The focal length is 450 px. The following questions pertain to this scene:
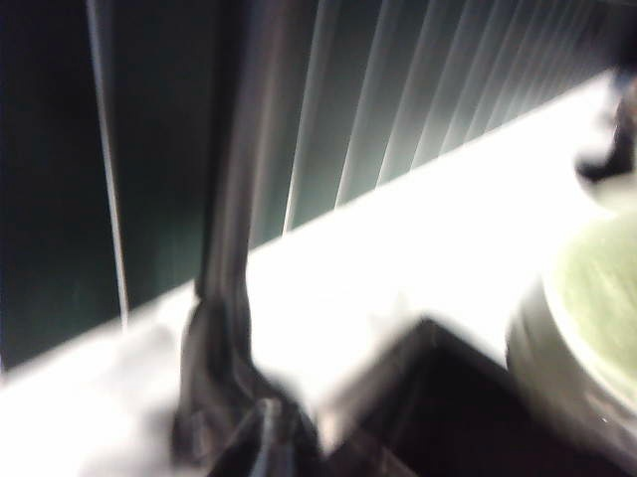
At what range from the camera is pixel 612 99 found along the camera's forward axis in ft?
3.80

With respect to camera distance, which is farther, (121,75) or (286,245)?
(286,245)

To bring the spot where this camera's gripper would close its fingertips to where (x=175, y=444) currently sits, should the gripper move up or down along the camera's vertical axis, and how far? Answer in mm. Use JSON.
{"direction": "down", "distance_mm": 98}

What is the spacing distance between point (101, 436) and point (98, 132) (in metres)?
0.20

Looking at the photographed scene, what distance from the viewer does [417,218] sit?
0.59m

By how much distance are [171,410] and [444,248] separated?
358 mm

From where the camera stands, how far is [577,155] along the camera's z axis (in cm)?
88.0

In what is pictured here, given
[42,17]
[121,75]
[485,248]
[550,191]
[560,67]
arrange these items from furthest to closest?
[560,67], [550,191], [485,248], [121,75], [42,17]

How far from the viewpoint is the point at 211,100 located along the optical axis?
0.27 meters

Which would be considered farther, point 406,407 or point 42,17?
point 406,407

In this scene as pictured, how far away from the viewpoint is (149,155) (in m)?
0.26

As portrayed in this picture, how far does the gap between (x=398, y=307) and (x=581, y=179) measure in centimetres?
53.9

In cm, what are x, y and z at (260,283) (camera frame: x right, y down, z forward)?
(-6.2, 4.1, 41.6)

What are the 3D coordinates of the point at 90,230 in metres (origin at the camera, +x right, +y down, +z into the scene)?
(-0.131, -0.005, 0.252)

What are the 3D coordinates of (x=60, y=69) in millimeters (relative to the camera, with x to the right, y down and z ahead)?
(-117, -75, 198)

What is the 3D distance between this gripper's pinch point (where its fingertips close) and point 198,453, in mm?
234

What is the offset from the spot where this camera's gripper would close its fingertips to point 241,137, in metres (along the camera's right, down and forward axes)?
(-0.029, -0.084, 0.108)

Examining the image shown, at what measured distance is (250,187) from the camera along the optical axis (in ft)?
0.73

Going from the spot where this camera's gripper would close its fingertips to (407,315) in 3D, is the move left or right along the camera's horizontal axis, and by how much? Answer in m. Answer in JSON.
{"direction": "right", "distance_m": 0.088}

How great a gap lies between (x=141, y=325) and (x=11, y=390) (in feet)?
0.26

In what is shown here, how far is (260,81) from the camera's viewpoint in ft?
0.62

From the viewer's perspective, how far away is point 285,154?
1.159 feet

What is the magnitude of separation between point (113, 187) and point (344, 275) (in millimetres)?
270

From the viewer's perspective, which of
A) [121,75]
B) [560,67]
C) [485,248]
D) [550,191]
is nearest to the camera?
[121,75]

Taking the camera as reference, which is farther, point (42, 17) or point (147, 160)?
point (147, 160)

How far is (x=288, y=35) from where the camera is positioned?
289 mm

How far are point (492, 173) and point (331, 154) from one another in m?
0.43
